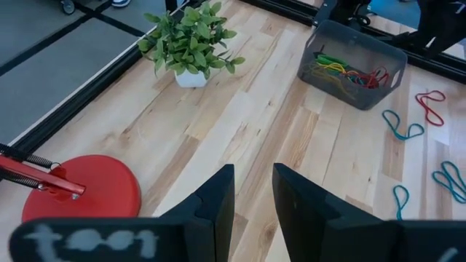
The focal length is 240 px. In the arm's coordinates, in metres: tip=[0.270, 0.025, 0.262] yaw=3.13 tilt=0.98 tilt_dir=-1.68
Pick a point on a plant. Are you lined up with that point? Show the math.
Plant: pixel (177, 46)
Spot straight below the gripper: (213, 260)
Error right in the picture ~ -0.084 m
Error up in the picture ~ 0.293 m
Picture right, in the arm's axes = (cos(yaw), sin(yaw)) = (cos(3.13), sin(3.13)) = (-1.000, 0.012)
Picture up, in the arm's axes = (-sin(yaw), cos(yaw)) = (-0.012, -1.000)
Move = error right * picture right + error up * picture up = -0.084 * (-1.000, 0.012) + 0.293 * (-0.012, -1.000) = (0.080, -0.294) m
Goal = tip + move = (0.270, 0.025) + (0.080, -0.294) = (0.350, -0.269) m
Length of the move = sqrt(0.080**2 + (-0.294)**2) = 0.305 m
Lined up (within 0.02 m)? 0.305 >= 0.02, so no
